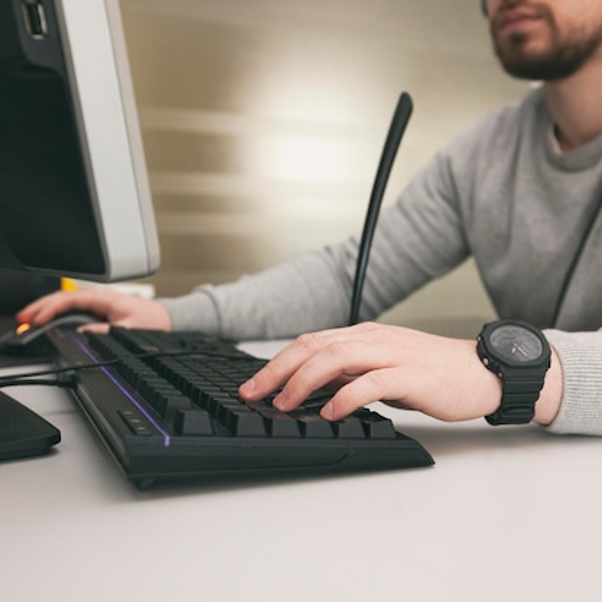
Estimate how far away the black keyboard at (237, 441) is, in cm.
42.5
